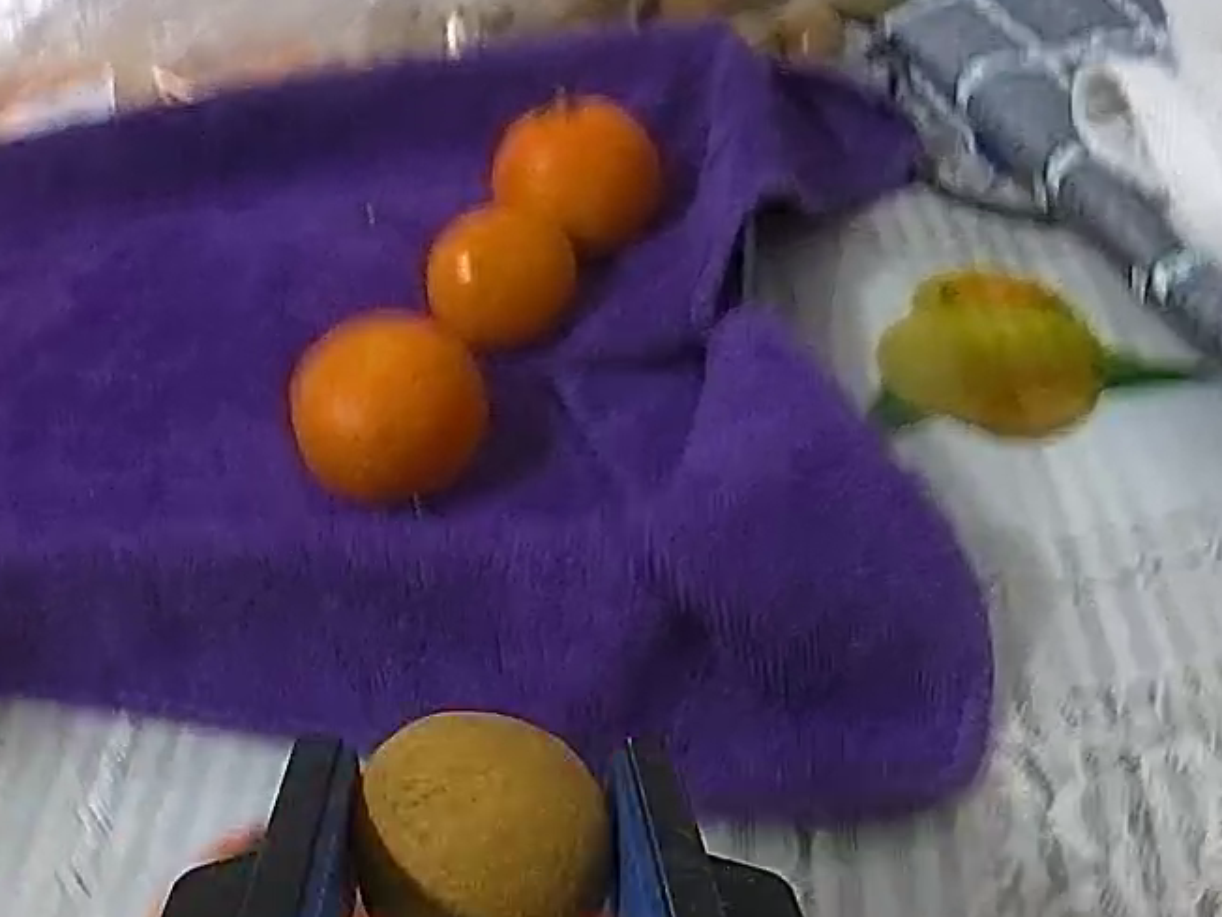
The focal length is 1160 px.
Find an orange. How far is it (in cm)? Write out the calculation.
Pixel: (390, 407)
Edge pixels: (292, 430), (482, 383)
Apparent size = sqrt((482 - 292)**2 + (430 - 383)**2) = 196 px
Physical size ~ 3.8 cm
Depth = focal length * physical size / apparent size = 1160 * 3.8 / 196 = 22.5 cm
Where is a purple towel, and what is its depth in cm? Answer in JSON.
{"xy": [683, 550], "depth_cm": 16.3}
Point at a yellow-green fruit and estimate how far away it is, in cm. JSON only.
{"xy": [484, 846], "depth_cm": 10.0}
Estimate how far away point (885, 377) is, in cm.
23.6
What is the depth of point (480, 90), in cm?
32.7
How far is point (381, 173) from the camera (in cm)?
34.1
